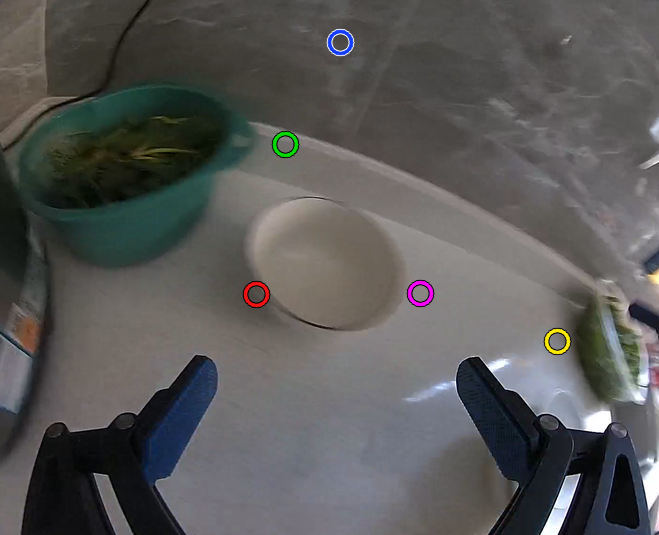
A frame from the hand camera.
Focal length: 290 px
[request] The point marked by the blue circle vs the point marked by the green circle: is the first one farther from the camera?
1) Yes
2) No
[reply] 2
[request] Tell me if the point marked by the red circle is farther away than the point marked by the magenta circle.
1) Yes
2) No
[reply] 2
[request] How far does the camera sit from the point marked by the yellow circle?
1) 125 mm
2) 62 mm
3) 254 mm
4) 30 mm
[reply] 3
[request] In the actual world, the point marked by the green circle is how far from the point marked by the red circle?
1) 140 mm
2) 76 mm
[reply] 1
